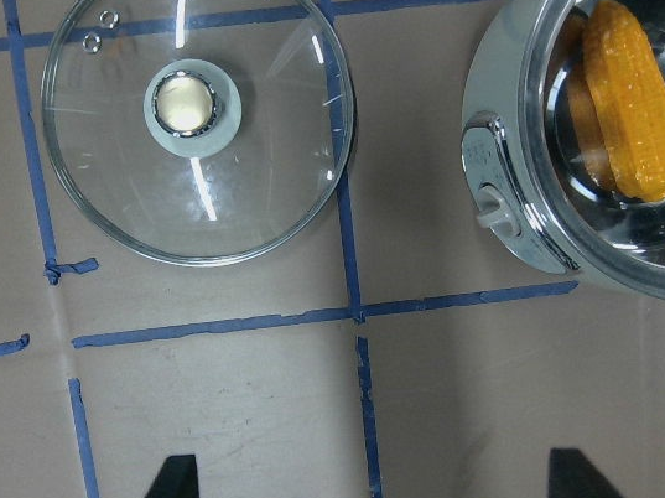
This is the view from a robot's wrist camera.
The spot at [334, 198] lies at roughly 46 centimeters from the camera.
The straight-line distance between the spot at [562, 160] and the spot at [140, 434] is 39 centimeters.
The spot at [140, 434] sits 47 centimeters from the camera.
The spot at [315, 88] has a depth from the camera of 45 centimeters.
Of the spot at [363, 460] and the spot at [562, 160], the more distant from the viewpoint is the spot at [363, 460].
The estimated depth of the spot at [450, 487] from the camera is 49 centimeters.
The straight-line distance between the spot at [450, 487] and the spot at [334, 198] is 27 centimeters.
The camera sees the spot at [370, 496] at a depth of 49 centimeters.
